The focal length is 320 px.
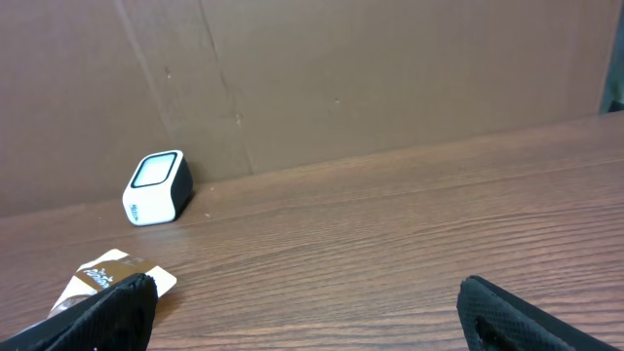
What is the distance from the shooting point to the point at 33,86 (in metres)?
0.60

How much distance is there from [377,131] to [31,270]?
62.5 centimetres

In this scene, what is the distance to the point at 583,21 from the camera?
512mm

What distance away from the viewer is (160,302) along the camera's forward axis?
36.8 centimetres

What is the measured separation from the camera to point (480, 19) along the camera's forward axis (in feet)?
1.69

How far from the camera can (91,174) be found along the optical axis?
68.1 centimetres

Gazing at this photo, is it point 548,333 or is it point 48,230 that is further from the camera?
point 48,230

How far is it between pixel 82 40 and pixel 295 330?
609 millimetres

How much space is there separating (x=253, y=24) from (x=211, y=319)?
45.5 cm

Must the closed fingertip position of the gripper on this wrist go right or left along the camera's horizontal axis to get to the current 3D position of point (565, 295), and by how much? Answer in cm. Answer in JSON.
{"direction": "right", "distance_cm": 22.4}

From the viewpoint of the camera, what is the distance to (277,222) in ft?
1.55

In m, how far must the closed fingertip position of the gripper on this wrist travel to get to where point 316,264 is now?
0.29

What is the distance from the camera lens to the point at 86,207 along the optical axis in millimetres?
679

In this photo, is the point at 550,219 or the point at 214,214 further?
the point at 214,214

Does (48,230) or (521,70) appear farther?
(48,230)

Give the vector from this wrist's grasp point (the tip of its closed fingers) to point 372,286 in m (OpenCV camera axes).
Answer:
(0.066, 0.081, 0.232)

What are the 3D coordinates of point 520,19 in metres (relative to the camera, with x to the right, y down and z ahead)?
(0.346, -0.253, 0.514)

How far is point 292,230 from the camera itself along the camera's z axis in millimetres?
446

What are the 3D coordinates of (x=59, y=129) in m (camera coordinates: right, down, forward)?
(-0.508, -0.092, 0.638)

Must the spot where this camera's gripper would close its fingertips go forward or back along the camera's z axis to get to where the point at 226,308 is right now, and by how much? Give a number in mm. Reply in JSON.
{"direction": "forward", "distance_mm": 245}

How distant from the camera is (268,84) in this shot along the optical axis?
1.897ft

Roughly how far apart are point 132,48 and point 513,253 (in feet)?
2.15

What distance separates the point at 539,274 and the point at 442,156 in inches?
11.24

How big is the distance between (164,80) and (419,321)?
0.57 m

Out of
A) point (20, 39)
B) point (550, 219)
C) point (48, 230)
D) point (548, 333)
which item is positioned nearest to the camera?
point (548, 333)

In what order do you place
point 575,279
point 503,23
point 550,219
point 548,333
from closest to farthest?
1. point 548,333
2. point 575,279
3. point 550,219
4. point 503,23

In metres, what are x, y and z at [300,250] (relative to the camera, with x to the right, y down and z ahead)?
(-0.011, 0.097, 0.404)
